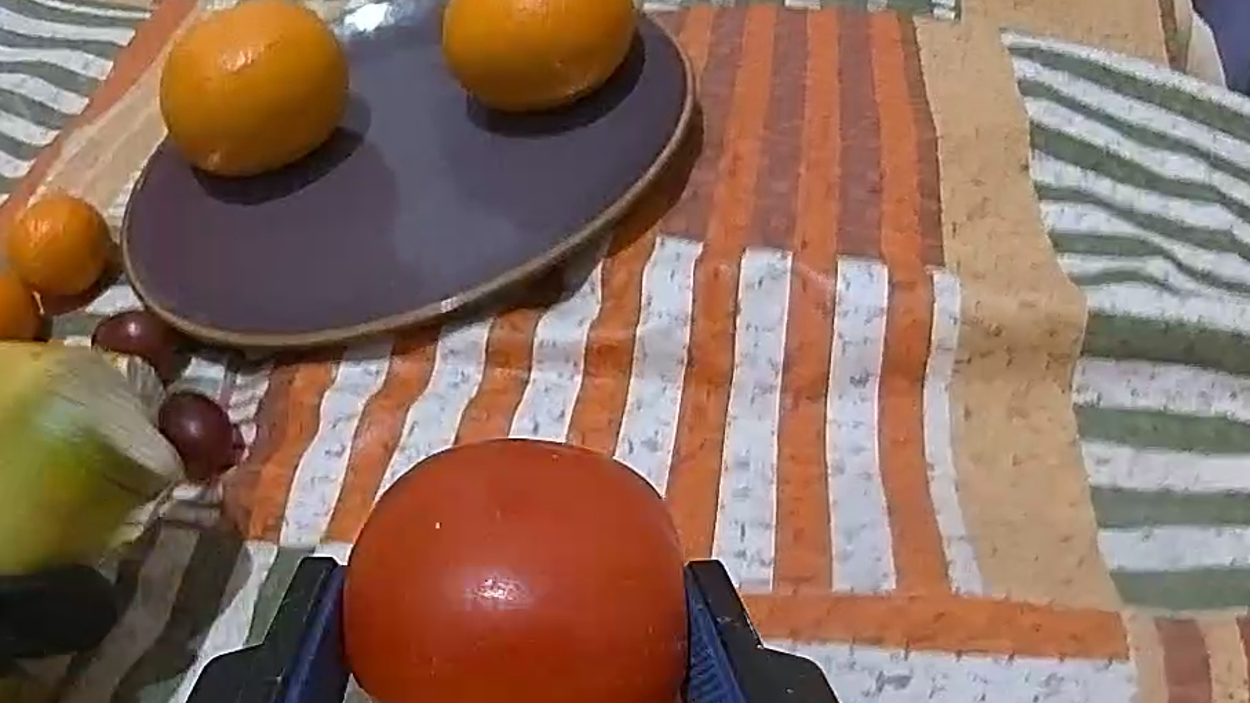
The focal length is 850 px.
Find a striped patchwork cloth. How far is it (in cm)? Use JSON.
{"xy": [984, 343], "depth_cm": 18.0}
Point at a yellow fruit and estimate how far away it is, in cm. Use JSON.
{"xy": [540, 26], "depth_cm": 24.2}
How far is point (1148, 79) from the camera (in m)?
0.238
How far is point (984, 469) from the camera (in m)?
0.171
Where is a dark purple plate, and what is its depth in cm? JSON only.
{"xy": [433, 200], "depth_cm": 26.2}
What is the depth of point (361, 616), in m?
0.105
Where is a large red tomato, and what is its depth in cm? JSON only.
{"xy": [517, 630], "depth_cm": 9.3}
